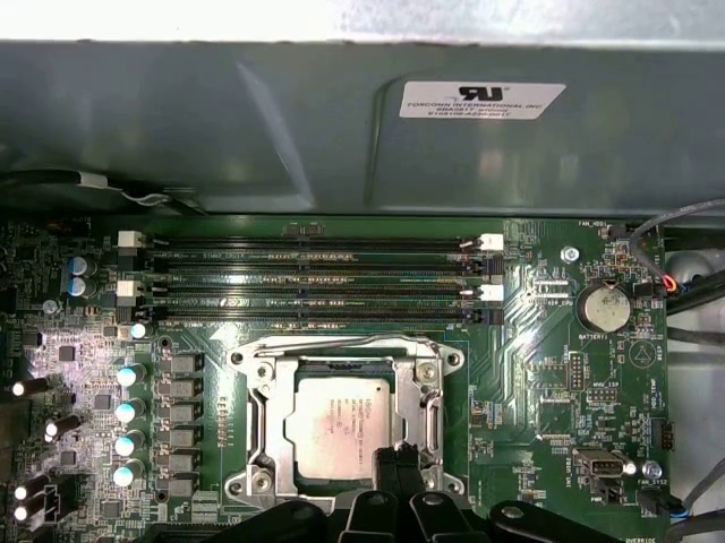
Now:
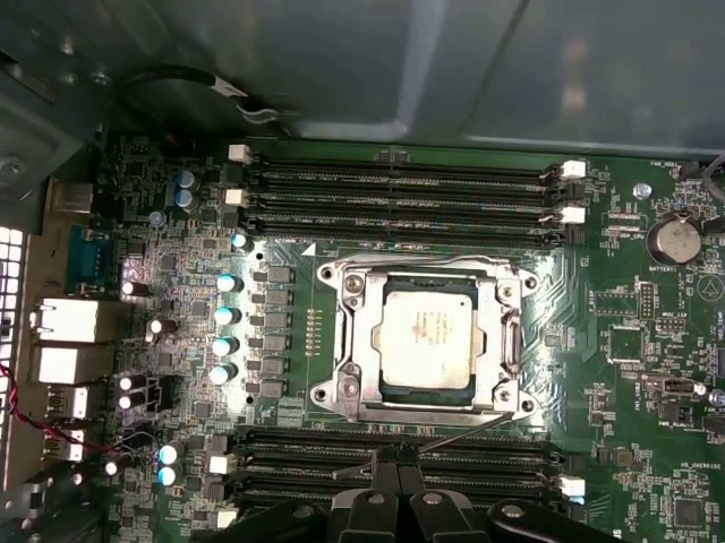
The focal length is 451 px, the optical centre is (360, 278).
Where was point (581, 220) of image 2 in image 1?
[499, 297]
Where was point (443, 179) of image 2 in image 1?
[357, 253]
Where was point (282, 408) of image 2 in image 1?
[196, 503]
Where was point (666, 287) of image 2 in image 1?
[597, 356]
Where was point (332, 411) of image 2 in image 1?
[248, 504]
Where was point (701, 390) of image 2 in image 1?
[631, 469]
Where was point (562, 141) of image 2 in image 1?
[482, 208]
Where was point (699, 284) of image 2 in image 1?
[631, 351]
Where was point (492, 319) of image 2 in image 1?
[411, 403]
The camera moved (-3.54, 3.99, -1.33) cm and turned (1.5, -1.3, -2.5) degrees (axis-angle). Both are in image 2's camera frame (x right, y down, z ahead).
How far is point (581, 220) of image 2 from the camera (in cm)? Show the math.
In image 1: (499, 297)
Lens distortion: small
With the camera's turn undone = (499, 297) rotated by (-1.5, 1.3, 2.5) degrees = (509, 315)
Parallax in y = 315 - 220 = 95 px
Pixels from centre = 315 - 278 = 37 px
Depth = (focal length · move down - pixels from centre · move ahead) / parallax = (451 · 3.99 - 37 · (-1.33)) / 95 = (1799.49 - (-49.21)) / 95 = 1848.7 / 95 = 19.5 cm
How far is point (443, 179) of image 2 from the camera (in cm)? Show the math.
In image 1: (357, 253)
Lens distortion: small
With the camera's turn undone = (357, 253) rotated by (-1.5, 1.3, 2.5) degrees = (368, 265)
Parallax in y = 265 - 179 = 86 px
Pixels from centre = 265 - 278 = -13 px
Depth = (focal length · move down - pixels from centre · move ahead) / parallax = (451 · 3.99 - (-13) · (-1.33)) / 86 = (1799.49 - 17.29) / 86 = 1782.2 / 86 = 20.7 cm
